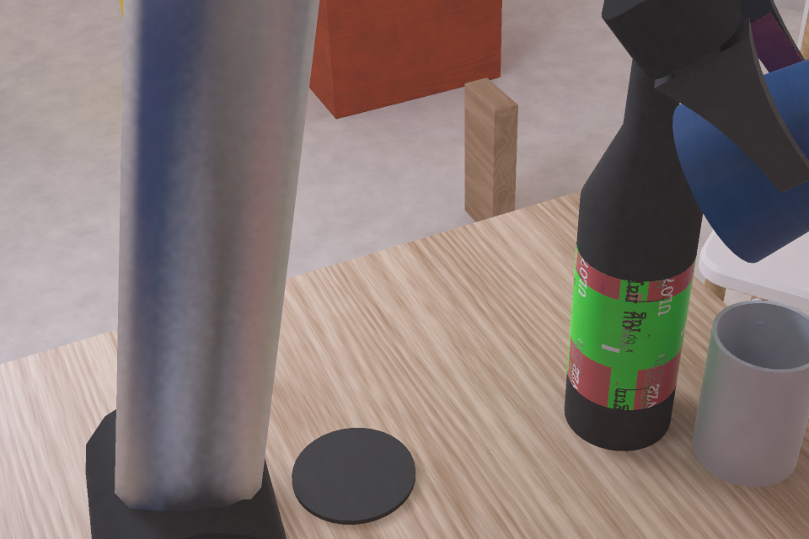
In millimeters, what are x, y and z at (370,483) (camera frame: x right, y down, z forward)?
(-23, 145, 760)

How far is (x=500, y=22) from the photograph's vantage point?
2743 mm

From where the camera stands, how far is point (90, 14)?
3.23m

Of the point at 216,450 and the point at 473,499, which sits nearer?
the point at 216,450

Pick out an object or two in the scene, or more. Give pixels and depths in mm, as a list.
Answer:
- mug (754, 399): 706 mm

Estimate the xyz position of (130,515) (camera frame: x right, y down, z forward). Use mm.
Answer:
(-116, 104, 475)

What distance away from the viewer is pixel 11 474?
0.78 meters

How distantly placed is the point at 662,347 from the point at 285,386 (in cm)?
28.5

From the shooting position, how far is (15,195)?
2476mm

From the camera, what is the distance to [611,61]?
2889 mm

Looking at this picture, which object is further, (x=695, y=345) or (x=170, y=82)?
(x=695, y=345)

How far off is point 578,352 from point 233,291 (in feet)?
1.28

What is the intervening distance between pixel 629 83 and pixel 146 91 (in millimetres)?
357

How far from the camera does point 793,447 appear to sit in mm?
738

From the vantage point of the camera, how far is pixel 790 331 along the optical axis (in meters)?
0.74

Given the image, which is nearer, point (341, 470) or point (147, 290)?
point (147, 290)

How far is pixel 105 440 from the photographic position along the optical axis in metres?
0.52

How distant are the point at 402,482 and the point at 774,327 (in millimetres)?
271
